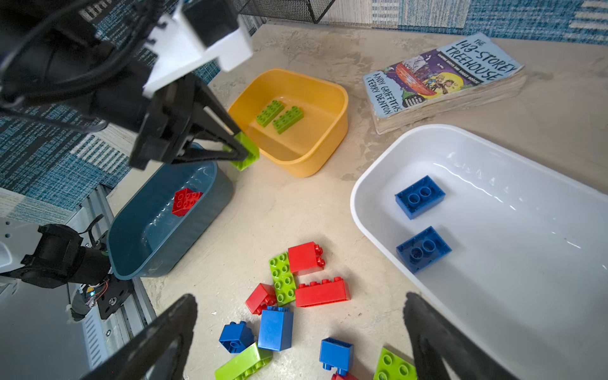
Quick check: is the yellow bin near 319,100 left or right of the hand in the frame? right
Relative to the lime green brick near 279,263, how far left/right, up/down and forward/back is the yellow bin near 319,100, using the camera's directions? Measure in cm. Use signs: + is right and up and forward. (7.0, 26.9, 10.5)
